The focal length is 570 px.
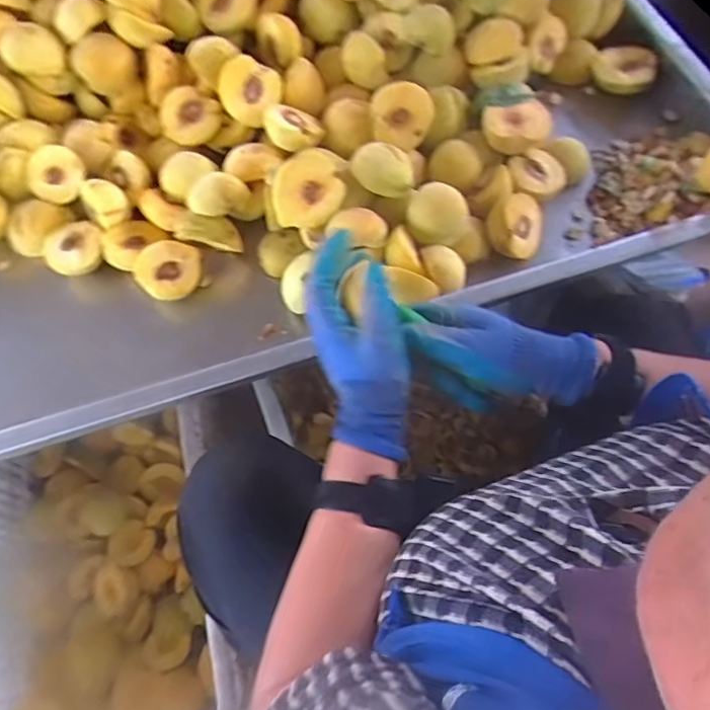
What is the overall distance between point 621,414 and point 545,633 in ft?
0.91

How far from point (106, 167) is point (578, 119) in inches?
22.68

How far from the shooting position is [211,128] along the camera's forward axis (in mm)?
727

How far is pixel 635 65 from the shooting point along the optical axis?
684mm

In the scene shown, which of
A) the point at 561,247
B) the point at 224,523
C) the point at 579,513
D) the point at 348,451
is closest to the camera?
the point at 579,513

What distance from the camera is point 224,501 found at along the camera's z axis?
1.763 feet

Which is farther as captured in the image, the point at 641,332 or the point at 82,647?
the point at 82,647

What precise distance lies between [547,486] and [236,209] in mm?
430

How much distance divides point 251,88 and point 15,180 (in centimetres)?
30.5

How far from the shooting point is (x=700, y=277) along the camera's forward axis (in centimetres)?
66.7

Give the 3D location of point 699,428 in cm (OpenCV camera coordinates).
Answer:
(22.7, 4.9, 37.6)

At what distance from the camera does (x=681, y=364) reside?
0.45 meters

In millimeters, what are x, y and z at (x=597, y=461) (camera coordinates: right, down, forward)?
(158, 69, 371)

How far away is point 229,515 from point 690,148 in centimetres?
64.4

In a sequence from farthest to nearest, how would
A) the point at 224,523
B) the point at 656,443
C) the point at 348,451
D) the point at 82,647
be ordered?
the point at 82,647 → the point at 224,523 → the point at 348,451 → the point at 656,443

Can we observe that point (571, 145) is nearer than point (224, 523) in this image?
No

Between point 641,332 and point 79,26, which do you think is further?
point 79,26

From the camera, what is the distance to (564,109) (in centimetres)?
70.1

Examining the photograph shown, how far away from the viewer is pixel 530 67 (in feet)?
2.36

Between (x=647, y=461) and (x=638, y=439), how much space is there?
3.3cm

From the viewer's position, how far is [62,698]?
28.91 inches

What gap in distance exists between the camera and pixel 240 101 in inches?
27.70

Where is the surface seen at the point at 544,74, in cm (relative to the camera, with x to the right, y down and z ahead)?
(24.5, -36.3, 73.8)
